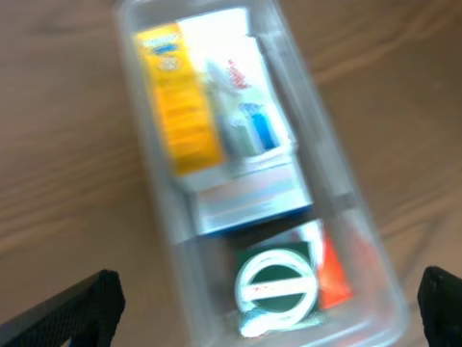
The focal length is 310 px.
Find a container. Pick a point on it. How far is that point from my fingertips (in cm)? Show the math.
Where the fingertips would meet: pixel (259, 285), depth ≈ 9.5 cm
Container: pixel (364, 322), depth ≈ 28.0 cm
Forward = object depth − fingertip depth = 28.0 − 9.5 = 18.5 cm
Right of the fingertips ≈ 9.2 cm
Down from the fingertips ≈ 9.9 cm
Total distance = √(forward² + right² + down²) = √(18.5² + 9.2² + 9.9²) = 22.9 cm
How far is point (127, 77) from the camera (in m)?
0.357
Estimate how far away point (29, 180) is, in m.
0.318
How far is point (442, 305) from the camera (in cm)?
7.8
